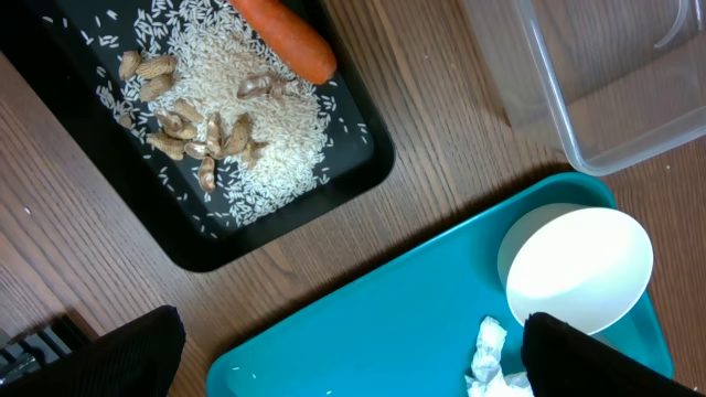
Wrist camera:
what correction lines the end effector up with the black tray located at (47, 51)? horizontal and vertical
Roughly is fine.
210 mm to the left and 56 mm up.
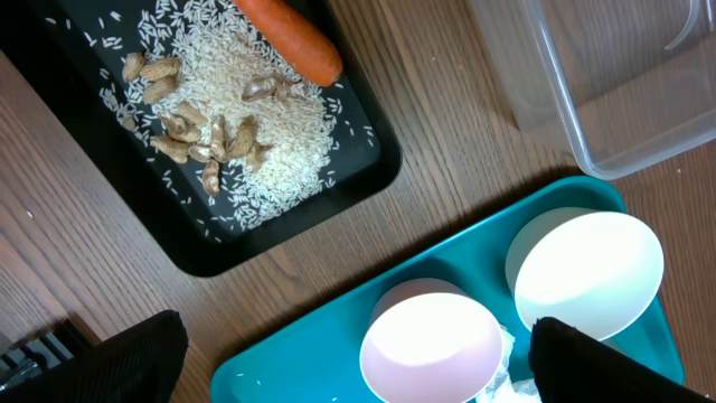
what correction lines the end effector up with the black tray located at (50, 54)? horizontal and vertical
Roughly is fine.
209 mm to the left and 55 mm up.
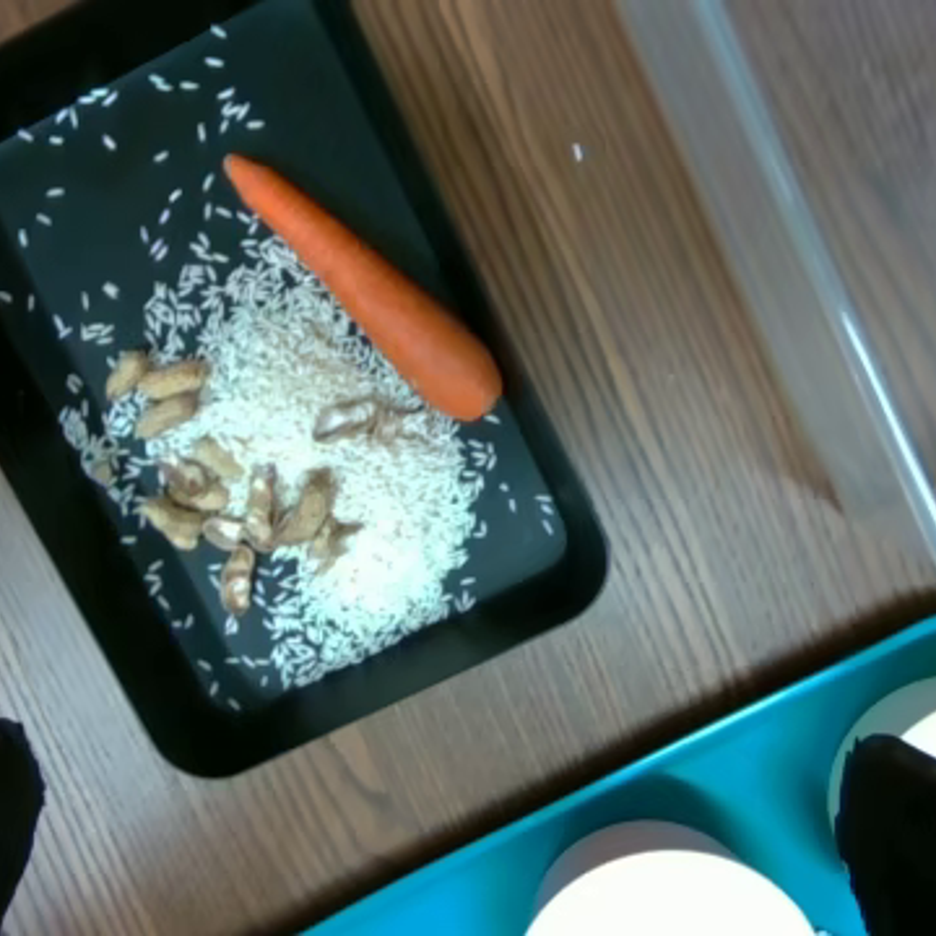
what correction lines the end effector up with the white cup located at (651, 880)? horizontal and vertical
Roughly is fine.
78 mm to the right and 201 mm down.
